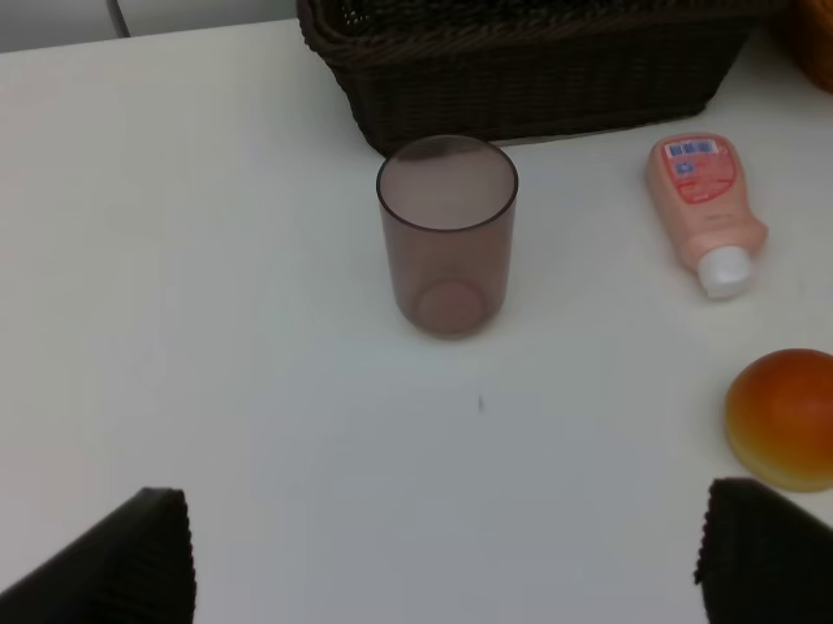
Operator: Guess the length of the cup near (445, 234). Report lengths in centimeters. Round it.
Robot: 11 centimeters
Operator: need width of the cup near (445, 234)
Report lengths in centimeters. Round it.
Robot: 6 centimeters
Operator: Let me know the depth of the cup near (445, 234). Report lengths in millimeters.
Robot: 357 millimeters
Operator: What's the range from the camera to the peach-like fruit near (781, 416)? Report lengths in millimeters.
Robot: 350 millimeters
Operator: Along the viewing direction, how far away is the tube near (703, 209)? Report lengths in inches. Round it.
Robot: 17 inches
